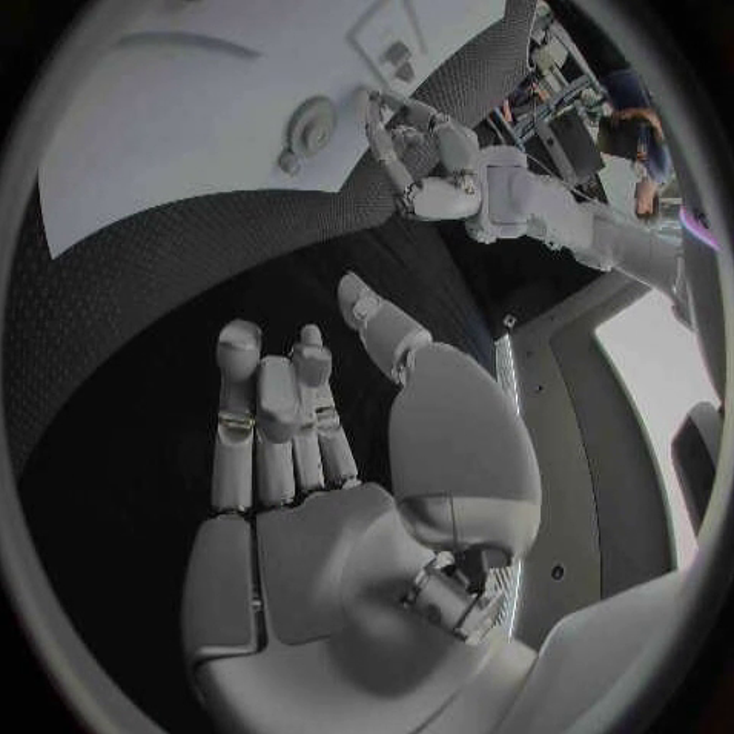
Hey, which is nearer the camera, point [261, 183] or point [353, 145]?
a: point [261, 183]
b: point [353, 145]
a
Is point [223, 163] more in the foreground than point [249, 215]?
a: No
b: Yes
b
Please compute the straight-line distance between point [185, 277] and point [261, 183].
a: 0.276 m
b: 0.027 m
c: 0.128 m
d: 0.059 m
c
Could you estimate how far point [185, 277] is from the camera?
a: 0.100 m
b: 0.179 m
b
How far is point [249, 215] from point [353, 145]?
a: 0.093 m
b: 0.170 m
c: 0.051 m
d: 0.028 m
b
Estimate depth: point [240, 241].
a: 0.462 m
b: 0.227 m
b
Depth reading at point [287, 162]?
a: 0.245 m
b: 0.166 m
b
